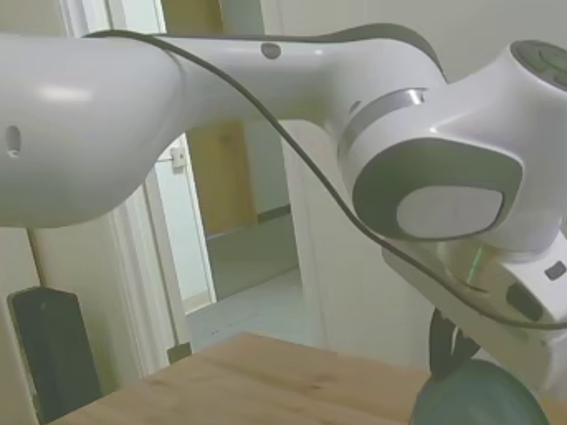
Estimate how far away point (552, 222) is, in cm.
46.9
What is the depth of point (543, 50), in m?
0.41
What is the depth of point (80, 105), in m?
0.33
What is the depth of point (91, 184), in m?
0.35
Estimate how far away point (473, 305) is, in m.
0.55
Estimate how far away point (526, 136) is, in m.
0.41
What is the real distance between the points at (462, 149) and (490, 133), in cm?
2.3
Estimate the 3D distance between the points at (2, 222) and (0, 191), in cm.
2.8
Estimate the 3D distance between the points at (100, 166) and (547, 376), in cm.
36.5
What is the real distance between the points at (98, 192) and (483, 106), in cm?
23.3
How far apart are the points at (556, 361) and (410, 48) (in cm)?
25.9
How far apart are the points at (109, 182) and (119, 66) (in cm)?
6.4
